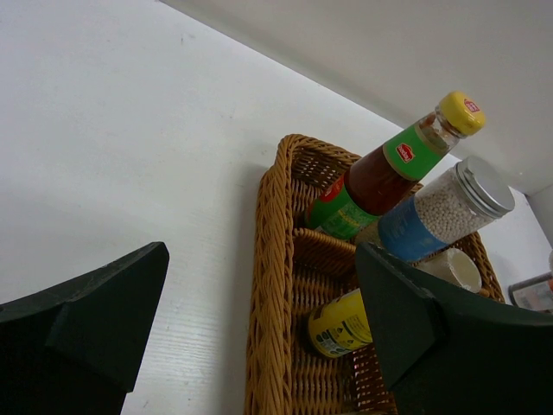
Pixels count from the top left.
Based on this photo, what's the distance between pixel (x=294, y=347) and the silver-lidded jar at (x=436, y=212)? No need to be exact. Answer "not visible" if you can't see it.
17 centimetres.
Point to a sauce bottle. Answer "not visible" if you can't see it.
(x=379, y=164)
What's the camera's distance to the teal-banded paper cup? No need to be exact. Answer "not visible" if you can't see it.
not visible
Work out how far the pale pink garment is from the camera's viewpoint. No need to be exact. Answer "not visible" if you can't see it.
not visible
